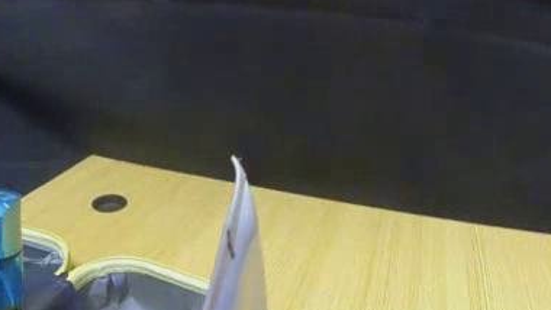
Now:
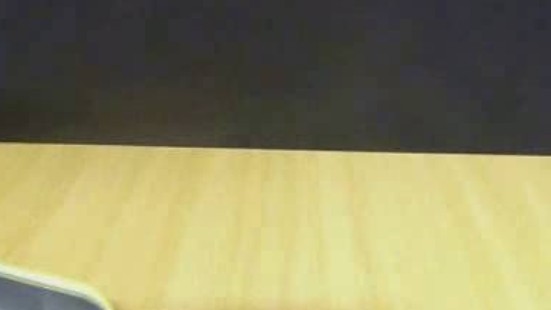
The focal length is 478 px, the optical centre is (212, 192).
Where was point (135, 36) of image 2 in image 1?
[307, 87]
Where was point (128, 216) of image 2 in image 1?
[271, 249]
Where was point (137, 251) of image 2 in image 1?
[277, 280]
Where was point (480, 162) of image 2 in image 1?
out of view
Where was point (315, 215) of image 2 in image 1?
[439, 272]
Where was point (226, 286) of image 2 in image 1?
out of view
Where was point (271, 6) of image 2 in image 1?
[433, 78]
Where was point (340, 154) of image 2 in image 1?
[465, 222]
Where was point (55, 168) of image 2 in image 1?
[204, 196]
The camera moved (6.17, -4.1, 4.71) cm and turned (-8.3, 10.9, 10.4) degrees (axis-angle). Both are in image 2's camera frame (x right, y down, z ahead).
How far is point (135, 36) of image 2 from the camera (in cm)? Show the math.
Same point in image 1: (307, 87)
Lens distortion: too large to triangulate
Depth by eye ≈ 51.4 cm
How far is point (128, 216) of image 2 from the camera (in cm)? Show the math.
Same point in image 1: (271, 249)
Lens distortion: too large to triangulate
Depth by eye ≈ 53.3 cm
